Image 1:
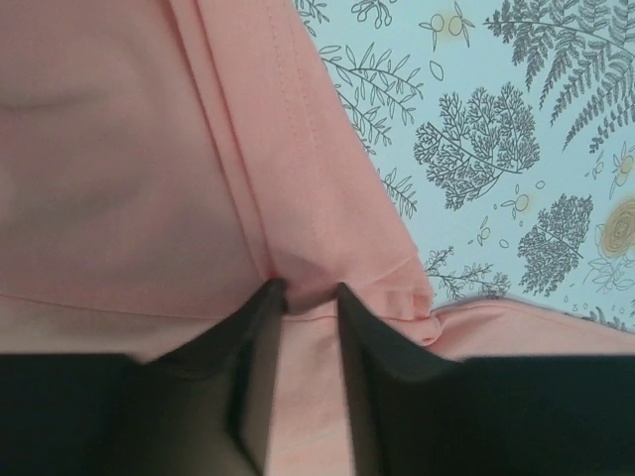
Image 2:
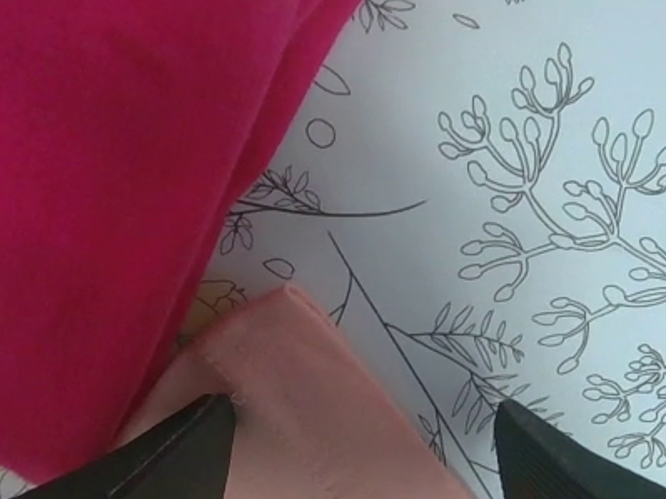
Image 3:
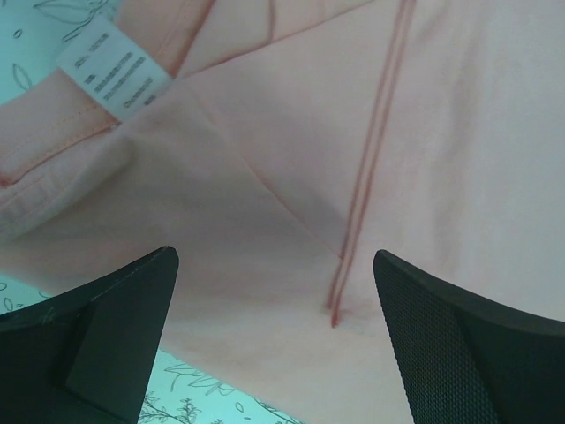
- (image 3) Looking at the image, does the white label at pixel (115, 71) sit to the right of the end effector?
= no
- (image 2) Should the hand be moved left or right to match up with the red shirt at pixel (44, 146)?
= left
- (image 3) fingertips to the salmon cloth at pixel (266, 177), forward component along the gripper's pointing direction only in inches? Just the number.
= 1.3
